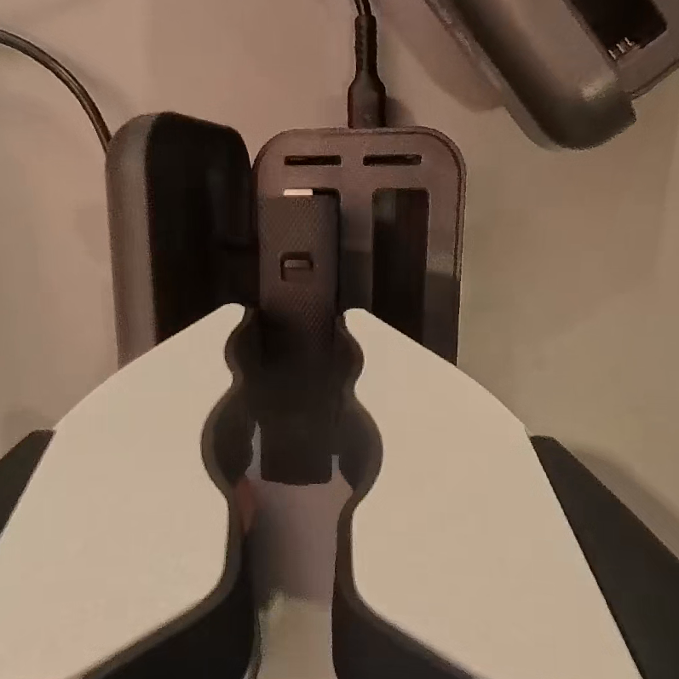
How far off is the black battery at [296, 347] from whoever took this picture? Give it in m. roughly 0.144 metres
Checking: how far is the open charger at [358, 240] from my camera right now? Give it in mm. roughly 151 millimetres
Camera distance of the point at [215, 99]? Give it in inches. roughly 8.0 inches
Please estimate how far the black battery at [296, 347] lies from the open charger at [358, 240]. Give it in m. roughly 0.027 metres
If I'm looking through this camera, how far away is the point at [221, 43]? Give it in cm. roughly 20.0 centimetres
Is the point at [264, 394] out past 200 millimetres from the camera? no
